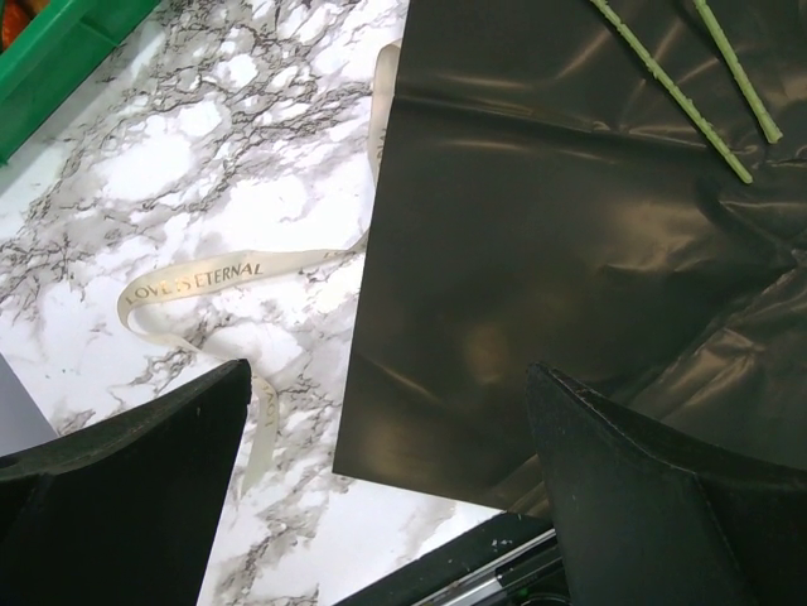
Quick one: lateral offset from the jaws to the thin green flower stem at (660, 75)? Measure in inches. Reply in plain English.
The lateral move that lines the hand up with the thin green flower stem at (660, 75) is 6.4 in to the right.
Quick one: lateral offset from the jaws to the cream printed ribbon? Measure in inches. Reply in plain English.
The lateral move that lines the hand up with the cream printed ribbon is 5.5 in to the left.
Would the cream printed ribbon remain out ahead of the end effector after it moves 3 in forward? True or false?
True.
